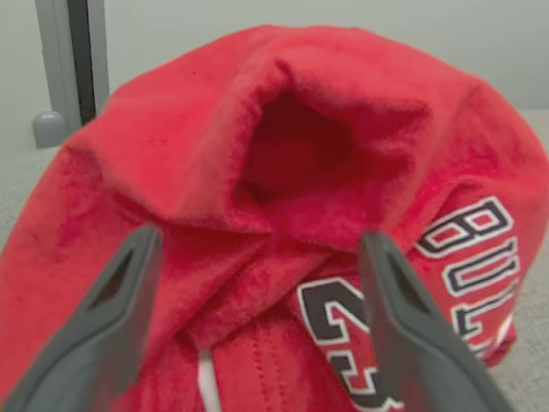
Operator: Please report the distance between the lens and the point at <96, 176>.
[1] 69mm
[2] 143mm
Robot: 2
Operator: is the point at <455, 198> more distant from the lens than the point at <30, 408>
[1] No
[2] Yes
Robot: 2
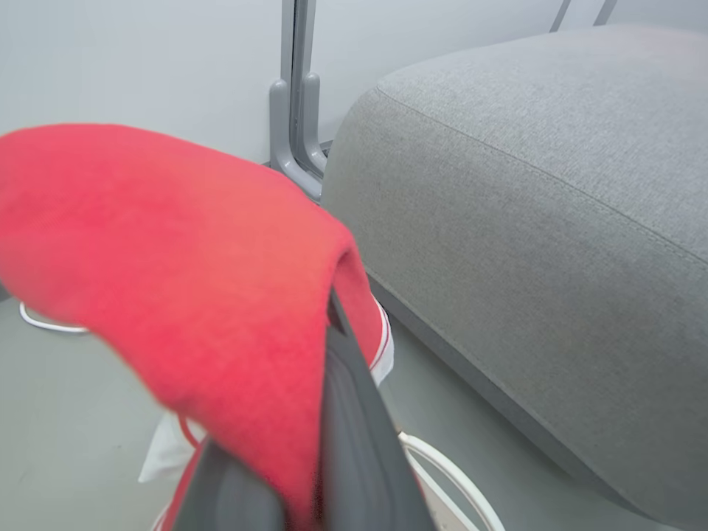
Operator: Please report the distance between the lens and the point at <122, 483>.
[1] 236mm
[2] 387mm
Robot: 2
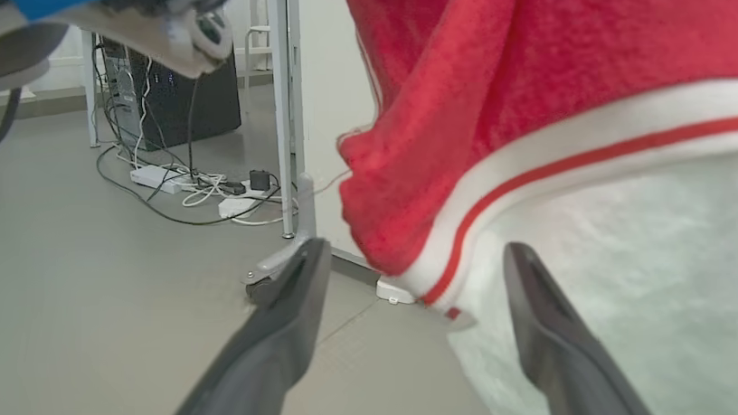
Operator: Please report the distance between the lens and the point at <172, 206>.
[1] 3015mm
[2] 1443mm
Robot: 2
